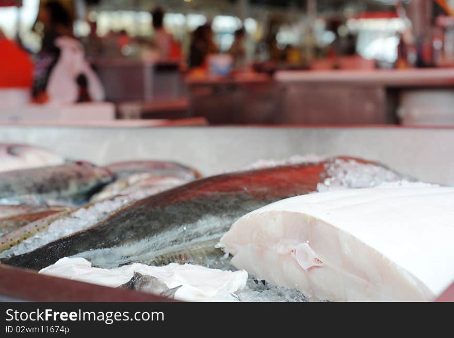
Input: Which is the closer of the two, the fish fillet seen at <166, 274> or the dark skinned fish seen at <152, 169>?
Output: The fish fillet
